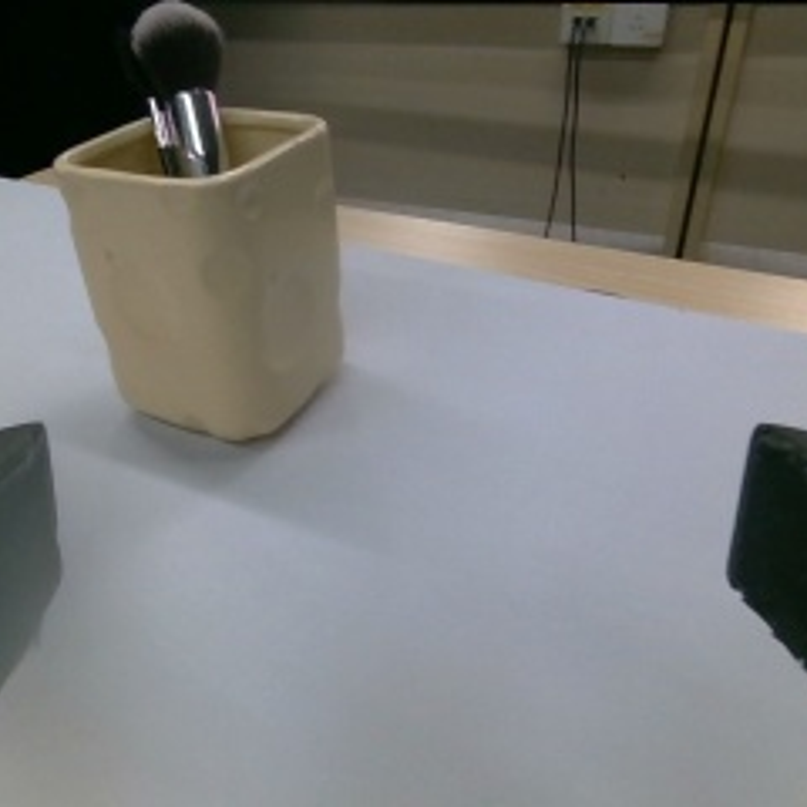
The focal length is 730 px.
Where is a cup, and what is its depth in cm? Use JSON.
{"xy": [210, 267], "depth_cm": 24.0}
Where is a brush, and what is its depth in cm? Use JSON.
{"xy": [179, 79], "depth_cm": 28.2}
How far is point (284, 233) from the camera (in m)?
0.254
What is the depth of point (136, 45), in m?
0.278
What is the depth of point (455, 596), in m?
0.223
